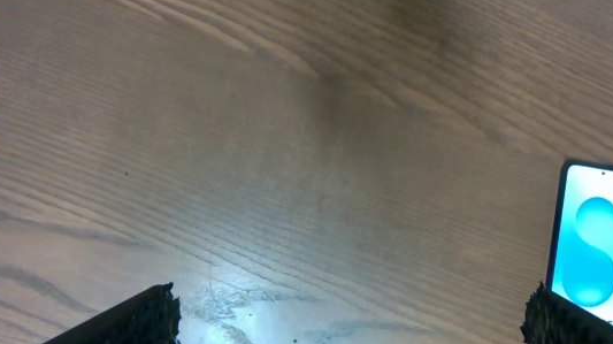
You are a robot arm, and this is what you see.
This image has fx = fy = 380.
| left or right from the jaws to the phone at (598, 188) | Right. |
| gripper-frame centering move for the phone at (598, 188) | Right: 22.7cm and down: 8.9cm. |
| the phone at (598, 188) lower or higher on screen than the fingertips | Higher. |
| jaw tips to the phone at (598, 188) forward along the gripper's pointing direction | 23.5cm. |
